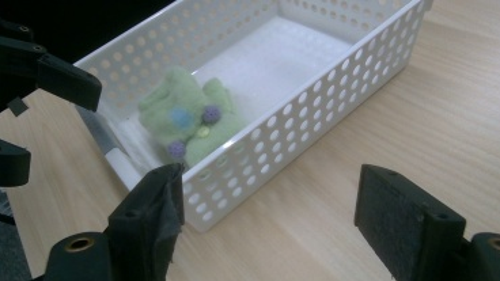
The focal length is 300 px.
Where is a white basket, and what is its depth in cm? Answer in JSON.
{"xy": [302, 56], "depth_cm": 33.8}
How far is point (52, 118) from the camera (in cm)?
39.3
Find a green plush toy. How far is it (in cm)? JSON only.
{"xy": [188, 114], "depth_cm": 25.5}
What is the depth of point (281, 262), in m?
0.22
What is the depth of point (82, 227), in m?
0.28
